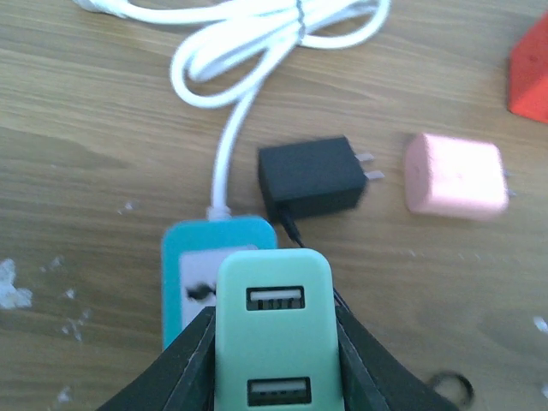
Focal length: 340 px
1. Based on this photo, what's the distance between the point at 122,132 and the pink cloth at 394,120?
Can't see any pink cloth
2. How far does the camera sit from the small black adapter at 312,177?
Approximately 6.3 in
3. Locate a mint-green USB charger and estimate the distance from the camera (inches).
274,342, 2.8 in
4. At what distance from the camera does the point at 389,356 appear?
Approximately 2.6 in
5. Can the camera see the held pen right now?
No
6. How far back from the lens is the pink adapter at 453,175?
Approximately 6.8 in
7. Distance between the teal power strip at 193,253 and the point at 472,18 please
Approximately 11.1 in
